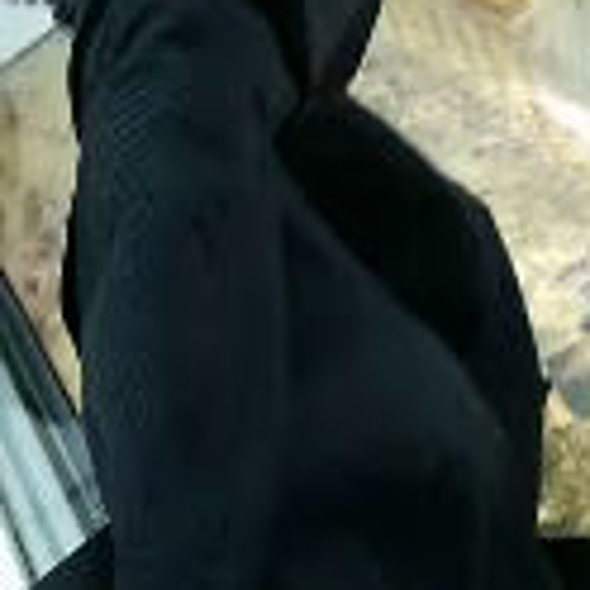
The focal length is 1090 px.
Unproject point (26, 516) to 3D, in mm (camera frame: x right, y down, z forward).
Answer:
(-167, 138, 660)

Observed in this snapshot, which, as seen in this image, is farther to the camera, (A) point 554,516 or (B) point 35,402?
(B) point 35,402

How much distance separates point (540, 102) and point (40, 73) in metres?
0.525

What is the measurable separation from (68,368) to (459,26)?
0.374 meters

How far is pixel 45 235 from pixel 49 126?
0.529 feet

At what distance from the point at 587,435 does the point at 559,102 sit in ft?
0.853

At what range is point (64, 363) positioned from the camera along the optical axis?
74.6cm

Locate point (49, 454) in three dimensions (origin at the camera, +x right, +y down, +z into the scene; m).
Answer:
(-0.158, 0.103, 0.690)

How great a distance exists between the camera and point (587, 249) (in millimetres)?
637

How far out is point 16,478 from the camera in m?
0.686

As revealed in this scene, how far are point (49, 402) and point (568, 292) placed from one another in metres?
0.337

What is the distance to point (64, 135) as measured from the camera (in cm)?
96.3

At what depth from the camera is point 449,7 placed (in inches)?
33.60

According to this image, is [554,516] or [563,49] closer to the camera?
[554,516]

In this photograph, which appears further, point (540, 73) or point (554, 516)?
point (540, 73)

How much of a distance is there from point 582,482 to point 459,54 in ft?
1.236

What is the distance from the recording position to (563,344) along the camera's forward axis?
1.960ft

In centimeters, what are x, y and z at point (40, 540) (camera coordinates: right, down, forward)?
(-15.4, 14.8, 64.1)

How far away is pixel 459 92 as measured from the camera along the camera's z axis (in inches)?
30.67

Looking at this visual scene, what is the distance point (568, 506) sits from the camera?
0.529 meters

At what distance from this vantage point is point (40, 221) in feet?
2.900
